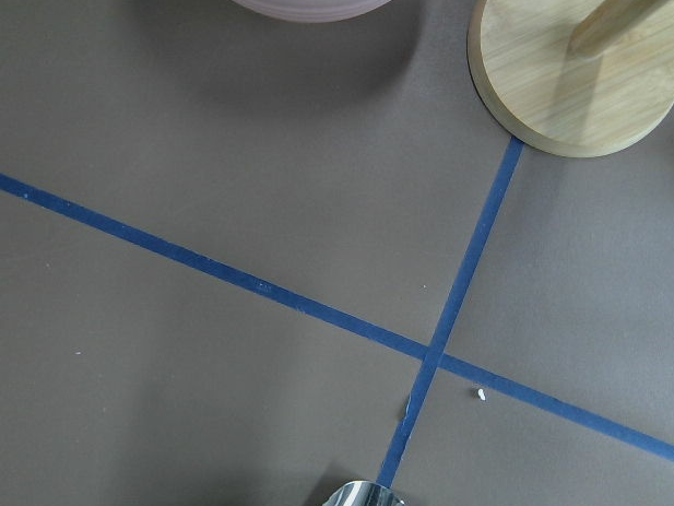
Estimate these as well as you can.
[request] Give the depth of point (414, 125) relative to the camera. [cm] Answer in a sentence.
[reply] In this image, the depth of point (414, 125) is roughly 34.6 centimetres.
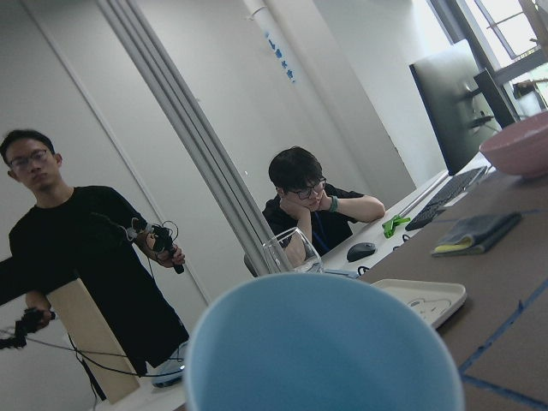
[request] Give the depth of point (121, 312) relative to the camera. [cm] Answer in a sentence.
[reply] In this image, the depth of point (121, 312) is roughly 147.7 centimetres.
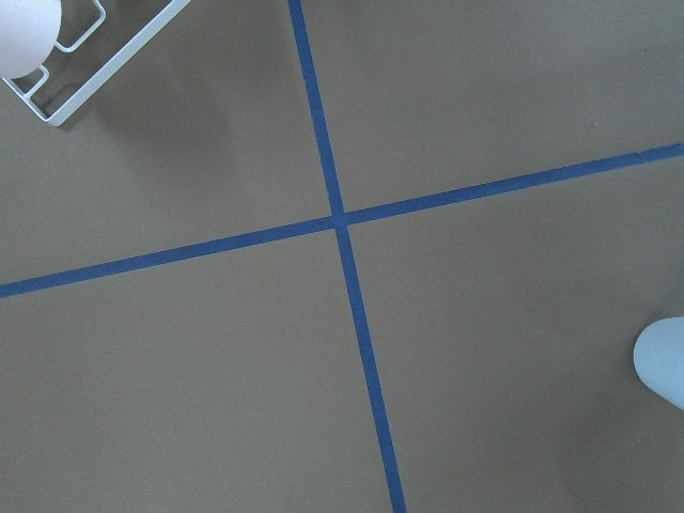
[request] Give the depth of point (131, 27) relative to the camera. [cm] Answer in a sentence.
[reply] In this image, the depth of point (131, 27) is roughly 39.2 centimetres.
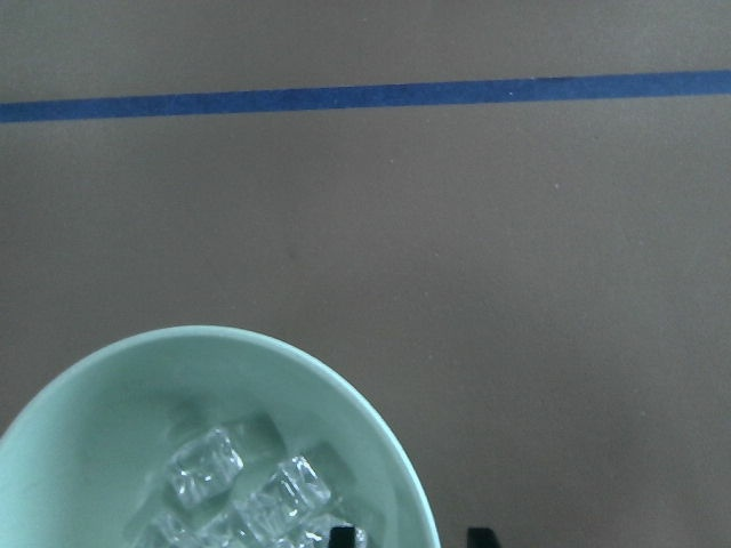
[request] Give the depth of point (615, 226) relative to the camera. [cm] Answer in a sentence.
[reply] In this image, the depth of point (615, 226) is roughly 19.4 centimetres.
